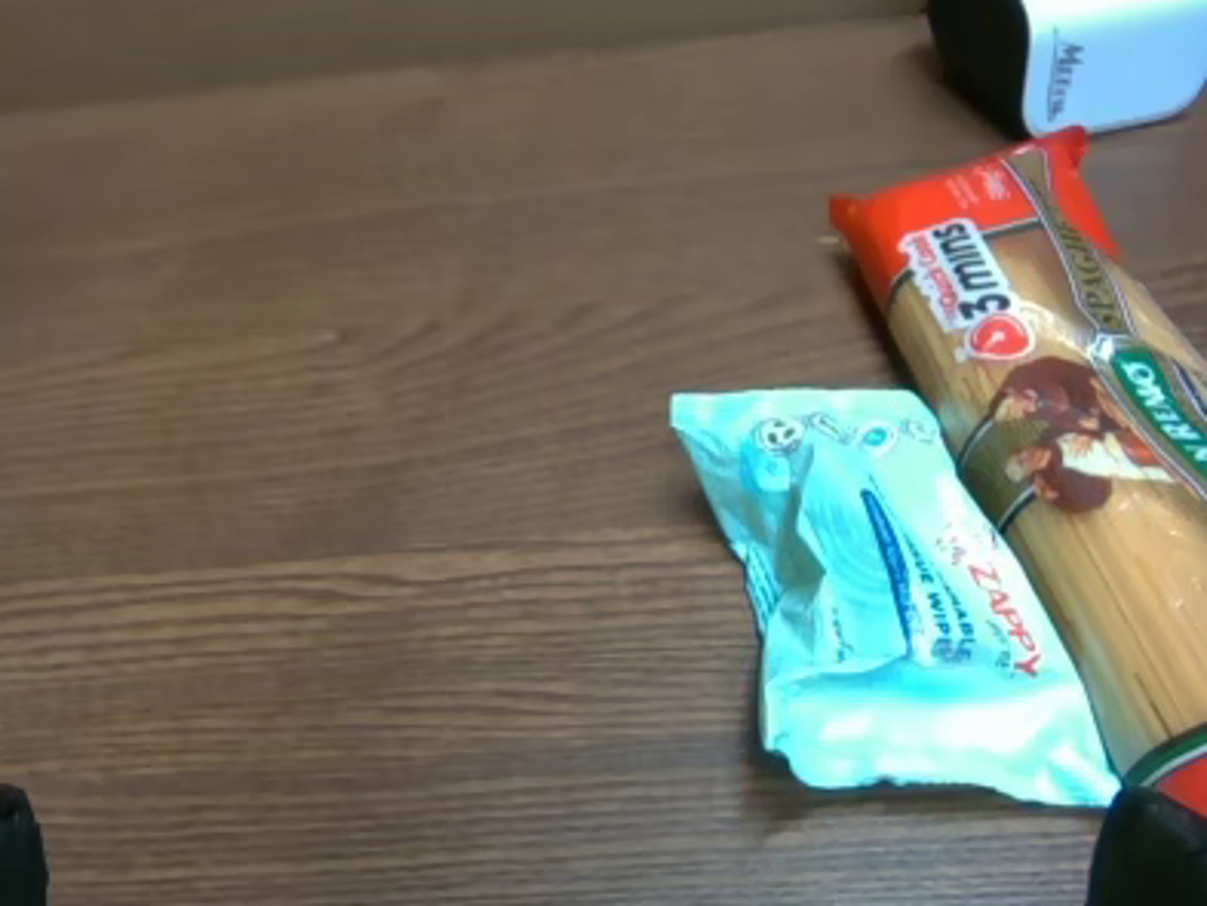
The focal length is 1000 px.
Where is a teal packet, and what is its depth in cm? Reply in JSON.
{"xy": [922, 686], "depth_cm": 23.5}
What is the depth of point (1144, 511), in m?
0.250
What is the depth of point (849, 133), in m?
0.473
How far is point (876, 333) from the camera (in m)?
0.364
